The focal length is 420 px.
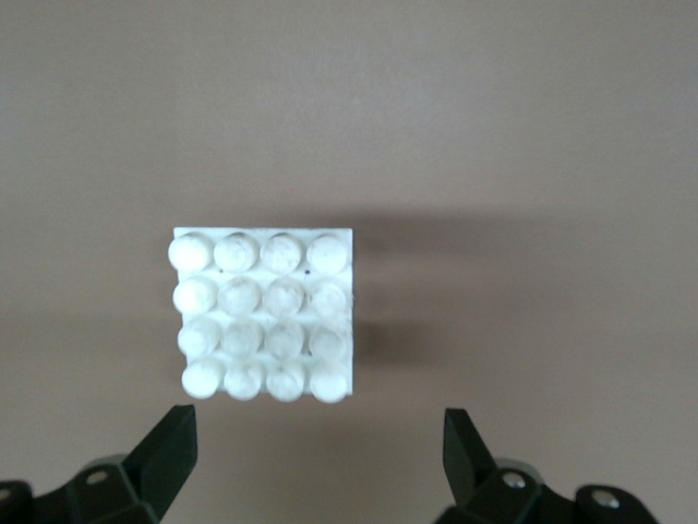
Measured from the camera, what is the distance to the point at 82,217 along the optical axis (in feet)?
1.01

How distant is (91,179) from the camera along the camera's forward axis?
0.984ft

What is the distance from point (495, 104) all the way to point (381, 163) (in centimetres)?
8.2

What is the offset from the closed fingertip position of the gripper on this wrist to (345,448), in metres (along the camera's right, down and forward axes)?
(0.006, 0.087, 0.172)

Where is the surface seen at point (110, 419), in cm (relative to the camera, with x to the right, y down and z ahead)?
(-19.9, 12.9, 34.5)

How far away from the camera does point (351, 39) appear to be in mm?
267

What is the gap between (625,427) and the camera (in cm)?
31.4

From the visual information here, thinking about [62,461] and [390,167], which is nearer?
[390,167]

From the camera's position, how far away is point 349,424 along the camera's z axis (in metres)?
0.33

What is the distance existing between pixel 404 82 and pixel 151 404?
12.22 inches

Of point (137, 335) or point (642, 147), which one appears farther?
point (137, 335)

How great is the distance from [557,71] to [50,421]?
18.30 inches

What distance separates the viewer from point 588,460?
1.058 ft

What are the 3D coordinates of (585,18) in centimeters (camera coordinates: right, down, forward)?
(14.2, -15.0, 25.5)

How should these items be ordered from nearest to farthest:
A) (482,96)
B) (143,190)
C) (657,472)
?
(482,96) → (143,190) → (657,472)

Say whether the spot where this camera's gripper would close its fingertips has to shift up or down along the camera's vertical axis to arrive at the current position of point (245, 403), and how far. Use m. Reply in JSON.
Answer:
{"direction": "down", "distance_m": 0.051}

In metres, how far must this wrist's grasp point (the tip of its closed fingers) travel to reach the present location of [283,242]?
0.14

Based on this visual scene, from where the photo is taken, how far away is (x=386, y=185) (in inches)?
11.29

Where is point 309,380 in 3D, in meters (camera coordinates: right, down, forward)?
(-0.032, 0.088, 0.317)

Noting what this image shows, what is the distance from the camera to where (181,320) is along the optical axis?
322 millimetres

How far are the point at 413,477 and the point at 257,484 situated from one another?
12.9 cm

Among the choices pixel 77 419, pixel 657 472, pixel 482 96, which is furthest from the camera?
pixel 77 419

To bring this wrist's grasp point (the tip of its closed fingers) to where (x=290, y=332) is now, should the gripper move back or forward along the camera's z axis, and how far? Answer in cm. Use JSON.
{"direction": "forward", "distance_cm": 13.2}

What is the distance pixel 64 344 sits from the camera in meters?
0.33

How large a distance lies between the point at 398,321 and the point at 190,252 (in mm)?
154

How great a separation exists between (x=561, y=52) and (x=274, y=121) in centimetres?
18.7

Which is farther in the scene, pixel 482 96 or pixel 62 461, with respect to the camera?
pixel 62 461
